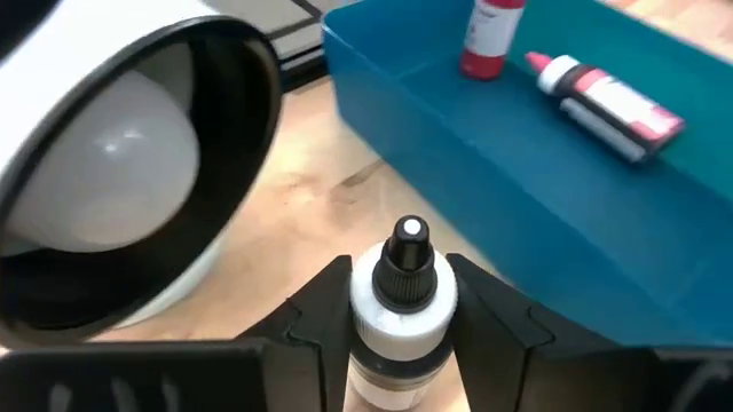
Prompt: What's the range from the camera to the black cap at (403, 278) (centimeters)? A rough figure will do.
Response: The depth is 8 cm.

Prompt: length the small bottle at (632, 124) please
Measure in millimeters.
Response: About 119 mm.

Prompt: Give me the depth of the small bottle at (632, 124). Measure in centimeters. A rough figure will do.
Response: The depth is 24 cm.

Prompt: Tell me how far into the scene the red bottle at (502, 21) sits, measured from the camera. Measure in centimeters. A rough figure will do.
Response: That's 27 cm.

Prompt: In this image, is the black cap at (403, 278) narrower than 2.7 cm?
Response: yep

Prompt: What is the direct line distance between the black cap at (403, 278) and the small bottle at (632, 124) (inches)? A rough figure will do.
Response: Around 10 in, point to point.

